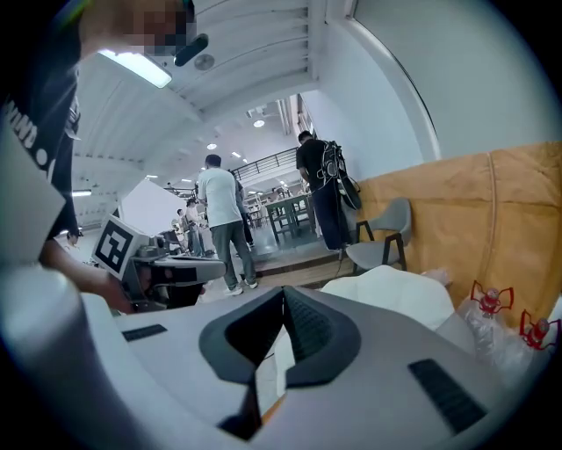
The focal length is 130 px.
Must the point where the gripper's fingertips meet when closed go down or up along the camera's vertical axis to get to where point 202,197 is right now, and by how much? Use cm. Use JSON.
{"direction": "up", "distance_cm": 32.2}

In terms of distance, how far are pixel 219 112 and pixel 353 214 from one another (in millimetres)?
2580

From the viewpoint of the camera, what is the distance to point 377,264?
2.386 ft

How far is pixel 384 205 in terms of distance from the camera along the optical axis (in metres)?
1.08

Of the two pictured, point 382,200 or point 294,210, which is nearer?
point 382,200

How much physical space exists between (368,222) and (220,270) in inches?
51.39

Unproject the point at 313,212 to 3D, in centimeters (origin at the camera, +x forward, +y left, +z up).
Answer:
(251.8, -58.4, 16.8)

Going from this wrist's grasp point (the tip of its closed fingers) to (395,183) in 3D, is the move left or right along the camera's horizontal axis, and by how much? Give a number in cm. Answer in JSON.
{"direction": "right", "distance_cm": 91.4}

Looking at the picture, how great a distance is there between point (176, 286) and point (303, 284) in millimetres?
1400

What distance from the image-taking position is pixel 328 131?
6.301 feet

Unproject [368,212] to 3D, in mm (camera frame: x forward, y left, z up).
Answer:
(1415, -1017, 103)

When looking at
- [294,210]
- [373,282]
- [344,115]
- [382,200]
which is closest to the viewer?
[373,282]

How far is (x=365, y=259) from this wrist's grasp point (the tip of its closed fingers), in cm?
97.1

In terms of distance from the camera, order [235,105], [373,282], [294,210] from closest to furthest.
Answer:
[373,282] < [235,105] < [294,210]

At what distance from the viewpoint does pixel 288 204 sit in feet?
8.10

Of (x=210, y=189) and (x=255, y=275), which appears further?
(x=255, y=275)

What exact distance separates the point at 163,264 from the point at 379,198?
1.52 meters

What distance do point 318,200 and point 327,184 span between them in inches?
8.94

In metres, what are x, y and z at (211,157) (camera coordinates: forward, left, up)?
(1.431, 0.889, 0.782)

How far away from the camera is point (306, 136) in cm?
156.9

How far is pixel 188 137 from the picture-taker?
1.75 m

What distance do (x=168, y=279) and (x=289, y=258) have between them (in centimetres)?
179.7

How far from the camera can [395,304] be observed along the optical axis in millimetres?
411

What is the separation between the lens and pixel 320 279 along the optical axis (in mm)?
1351

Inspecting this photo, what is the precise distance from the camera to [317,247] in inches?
74.89

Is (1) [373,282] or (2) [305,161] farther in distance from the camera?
(2) [305,161]

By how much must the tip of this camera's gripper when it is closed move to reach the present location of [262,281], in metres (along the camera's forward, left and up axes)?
(1.545, 0.269, -0.754)
